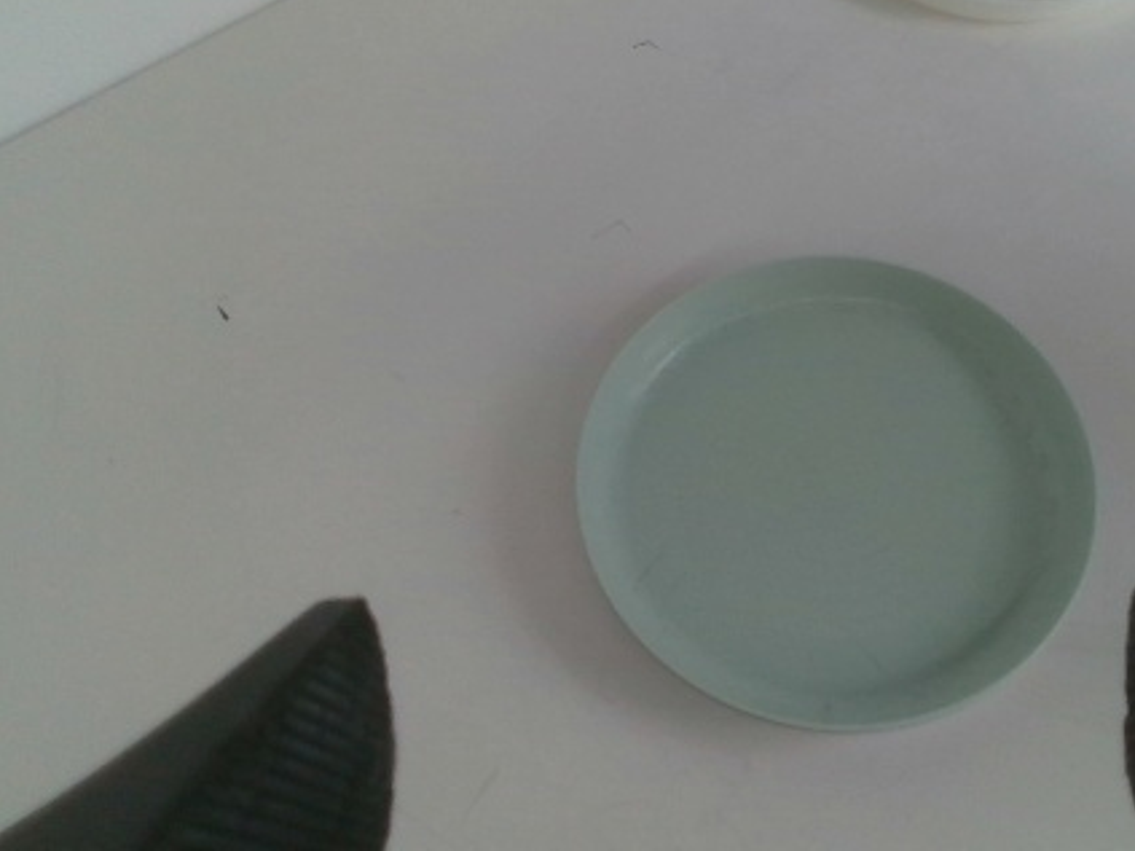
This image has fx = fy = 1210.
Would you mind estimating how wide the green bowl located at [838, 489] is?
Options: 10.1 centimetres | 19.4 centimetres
19.4 centimetres
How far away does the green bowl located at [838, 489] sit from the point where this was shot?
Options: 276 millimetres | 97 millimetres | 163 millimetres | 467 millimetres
467 millimetres
